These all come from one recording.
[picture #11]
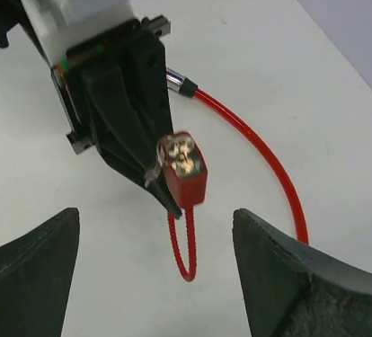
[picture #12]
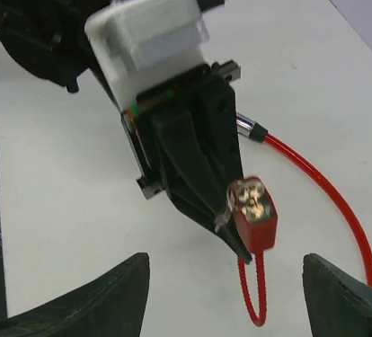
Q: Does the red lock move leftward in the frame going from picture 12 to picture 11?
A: yes
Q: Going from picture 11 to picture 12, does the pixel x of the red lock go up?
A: yes
